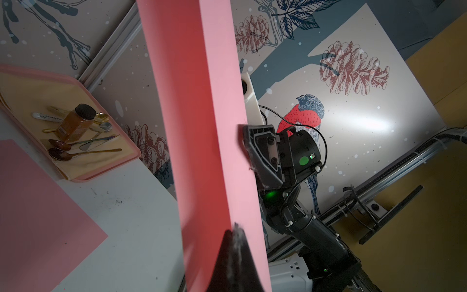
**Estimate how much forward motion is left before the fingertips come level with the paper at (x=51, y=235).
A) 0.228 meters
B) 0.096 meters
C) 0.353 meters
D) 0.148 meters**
D)

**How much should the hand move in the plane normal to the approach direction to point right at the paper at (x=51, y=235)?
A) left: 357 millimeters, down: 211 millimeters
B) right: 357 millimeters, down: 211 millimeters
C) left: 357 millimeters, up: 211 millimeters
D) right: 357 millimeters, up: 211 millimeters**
A)

